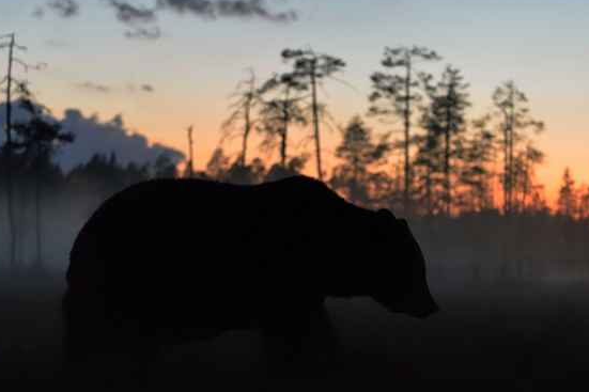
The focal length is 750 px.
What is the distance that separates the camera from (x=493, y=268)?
59444mm

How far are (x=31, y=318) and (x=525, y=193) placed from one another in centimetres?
4855

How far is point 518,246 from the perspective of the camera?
54753mm

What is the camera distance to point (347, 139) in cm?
7121

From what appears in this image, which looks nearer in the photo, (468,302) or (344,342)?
(344,342)

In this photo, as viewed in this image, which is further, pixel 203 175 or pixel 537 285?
pixel 203 175

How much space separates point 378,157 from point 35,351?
3671 cm

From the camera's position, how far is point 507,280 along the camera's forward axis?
39.2 metres

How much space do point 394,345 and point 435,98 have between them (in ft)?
123

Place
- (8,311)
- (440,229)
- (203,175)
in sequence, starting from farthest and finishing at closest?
(440,229)
(203,175)
(8,311)

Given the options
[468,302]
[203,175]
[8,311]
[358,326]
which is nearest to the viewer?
[358,326]

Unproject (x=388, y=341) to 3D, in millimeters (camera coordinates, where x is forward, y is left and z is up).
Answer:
(13105, -1645, -2539)

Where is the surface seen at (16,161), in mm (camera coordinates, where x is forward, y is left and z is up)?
(81095, 29535, 3653)

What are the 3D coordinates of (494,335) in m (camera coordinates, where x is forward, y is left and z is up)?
(14.00, -3.75, -2.63)

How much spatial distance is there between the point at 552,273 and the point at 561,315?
45.6 meters

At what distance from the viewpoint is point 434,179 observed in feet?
167

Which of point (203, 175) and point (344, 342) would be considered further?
point (203, 175)

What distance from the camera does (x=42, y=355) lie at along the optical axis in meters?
11.7

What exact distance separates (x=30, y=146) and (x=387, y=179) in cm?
3066

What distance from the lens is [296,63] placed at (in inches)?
1466

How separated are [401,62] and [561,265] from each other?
3708 centimetres

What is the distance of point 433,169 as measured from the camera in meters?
52.6

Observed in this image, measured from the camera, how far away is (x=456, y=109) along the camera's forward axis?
164 ft
